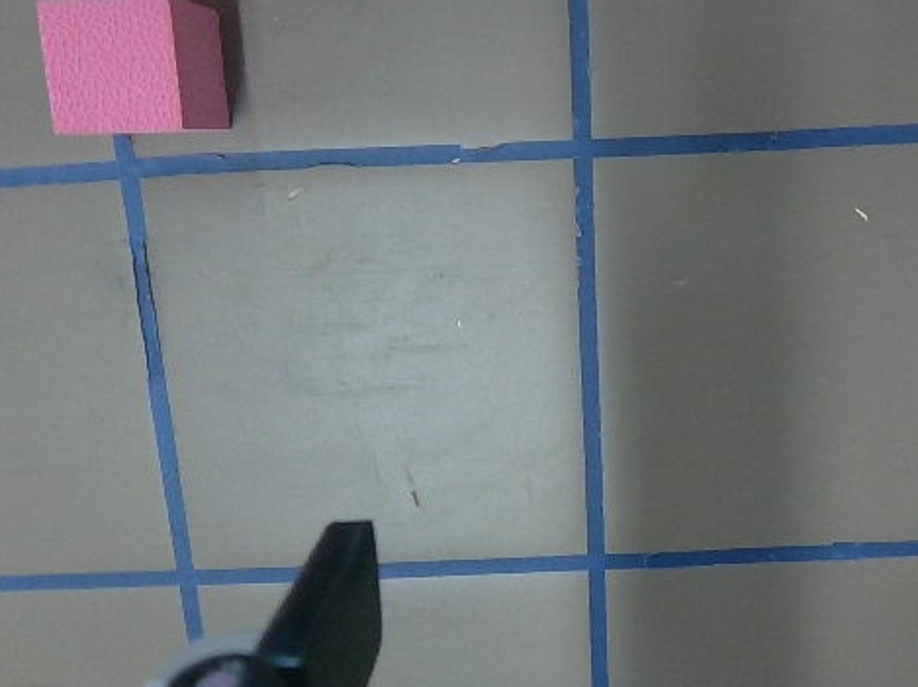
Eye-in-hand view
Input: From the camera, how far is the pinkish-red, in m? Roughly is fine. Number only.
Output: 0.41
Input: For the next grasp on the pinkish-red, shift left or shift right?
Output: left
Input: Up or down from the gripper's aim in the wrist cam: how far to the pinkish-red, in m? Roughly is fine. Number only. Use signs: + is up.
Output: 0.10
